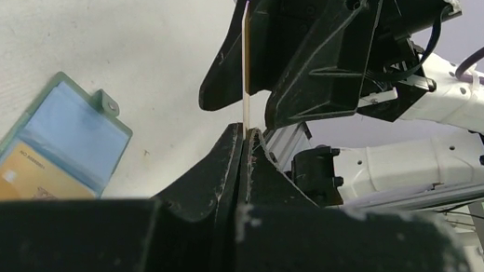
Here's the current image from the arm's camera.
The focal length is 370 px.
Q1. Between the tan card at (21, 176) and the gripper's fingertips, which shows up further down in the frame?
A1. the tan card at (21, 176)

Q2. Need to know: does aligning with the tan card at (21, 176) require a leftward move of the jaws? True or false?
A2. true

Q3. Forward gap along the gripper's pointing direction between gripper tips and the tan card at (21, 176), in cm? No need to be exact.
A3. ~5 centimetres

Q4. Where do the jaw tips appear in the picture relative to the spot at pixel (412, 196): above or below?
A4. above

